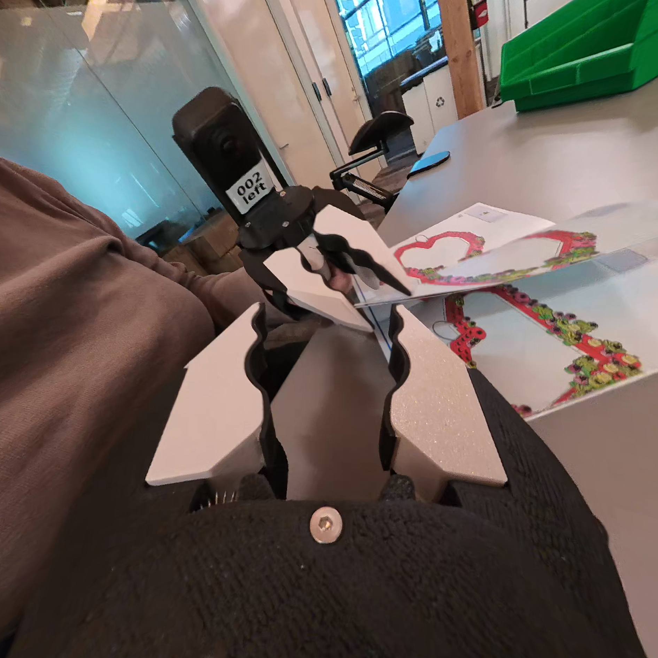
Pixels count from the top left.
Depth check: is the surface at (x=298, y=398) in front of the surface at (x=557, y=79) from the camera's point of view? (yes/no) yes
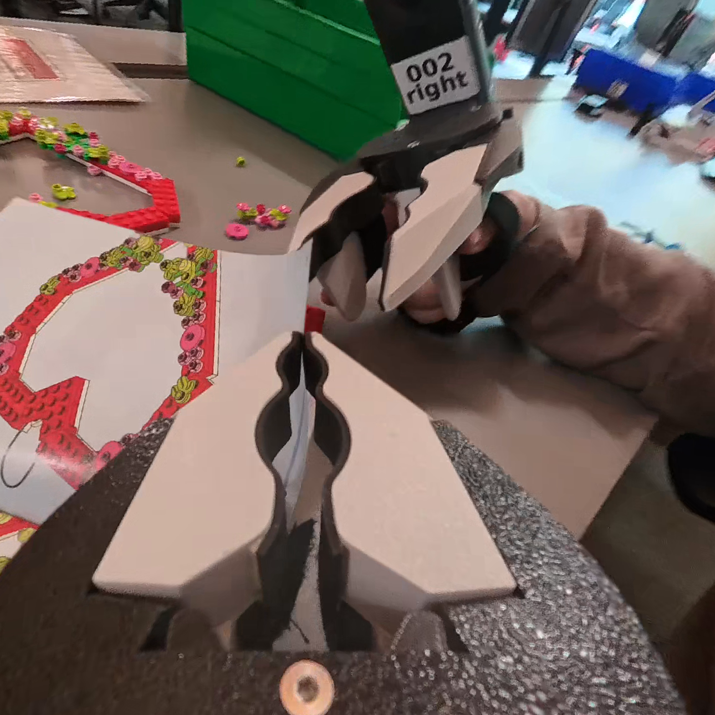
Depth check: is the surface at (x=575, y=175) in front of the surface at (x=305, y=430) from the camera's point of view? (yes/no) no
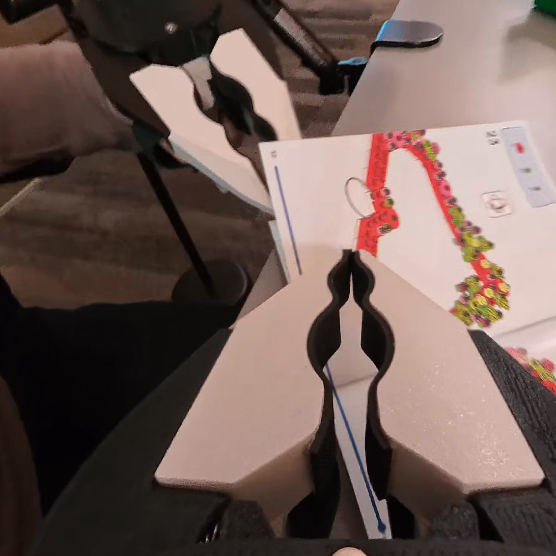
Depth check: is the surface at (x=73, y=264) in front of the surface at (x=359, y=145) from the camera's point of view? (yes/no) no
